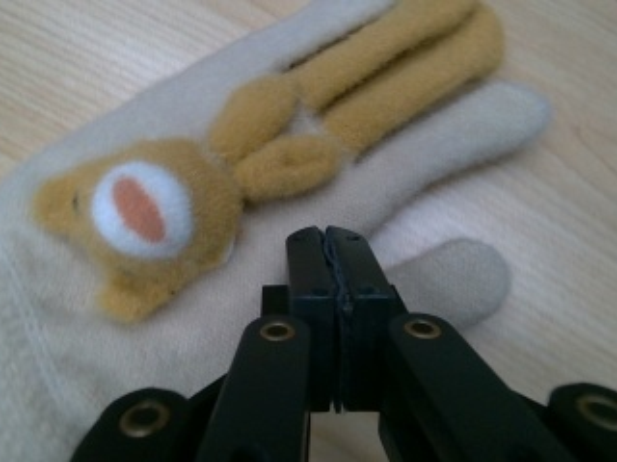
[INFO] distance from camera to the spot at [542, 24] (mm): 145
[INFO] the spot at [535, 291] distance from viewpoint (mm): 124
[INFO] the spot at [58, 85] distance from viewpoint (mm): 129
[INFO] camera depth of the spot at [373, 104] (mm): 130
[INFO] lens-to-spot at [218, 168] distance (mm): 114
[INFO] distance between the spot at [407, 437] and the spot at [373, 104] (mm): 96
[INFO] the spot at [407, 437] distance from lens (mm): 65
